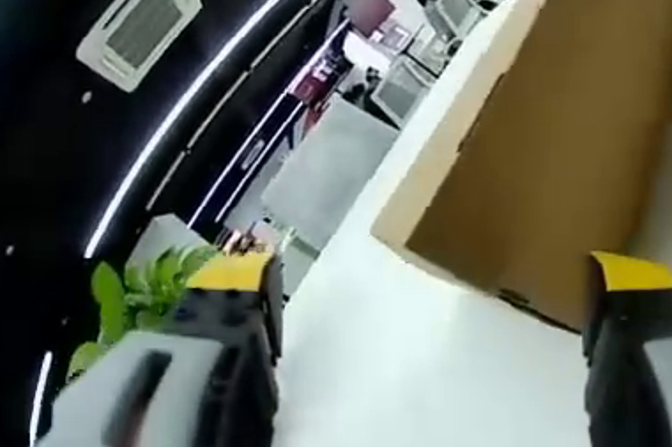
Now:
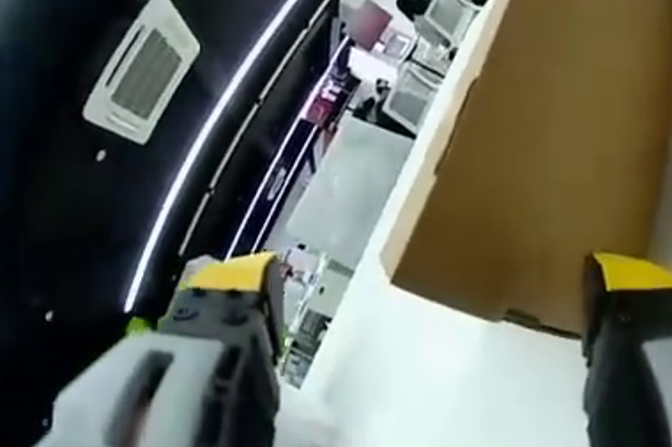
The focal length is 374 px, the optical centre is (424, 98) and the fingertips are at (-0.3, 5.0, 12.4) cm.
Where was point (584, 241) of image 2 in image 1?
[578, 231]
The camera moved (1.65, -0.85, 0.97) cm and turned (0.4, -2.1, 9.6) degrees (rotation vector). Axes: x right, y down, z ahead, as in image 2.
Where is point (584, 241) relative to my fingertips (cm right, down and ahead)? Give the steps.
Same point in image 1: (578, 231)
Lens distortion: noticeable, but triangulation still works here
Corrected for the turn = (578, 231) rotated by (-0.4, 2.1, -9.6) degrees = (615, 207)
Shift in y = 207 - 241 = -34 px
Pixels from centre = 207 - 98 = 109 px
Depth = (focal length × move down - pixels from centre × move ahead) / shift = (374 × (-0.85) - 109 × 0.97) / (-34) = (-317.9 - 105.73) / (-34) = -423.63 / (-34) = 12.5 cm
Right of the camera ≈ 6.0 cm
Down from the camera ≈ 5.4 cm
From the fingertips = (right, down, depth) - fingertips = (6.0, 5.4, 12.5) - (-0.3, 5.0, 12.4) = (6.3, 0.4, 0.1) cm
Would the fingertips close on that exact spot? no
